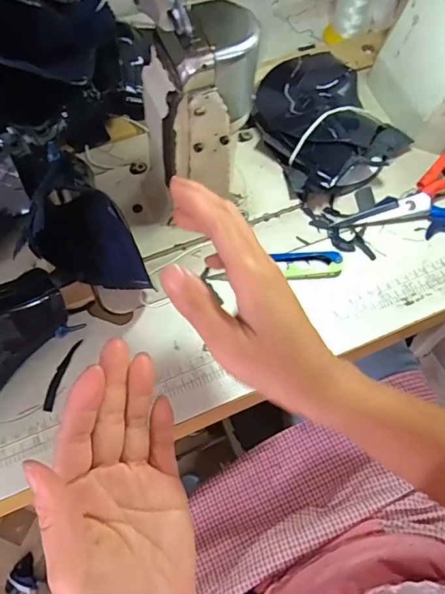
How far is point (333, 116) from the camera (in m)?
0.440
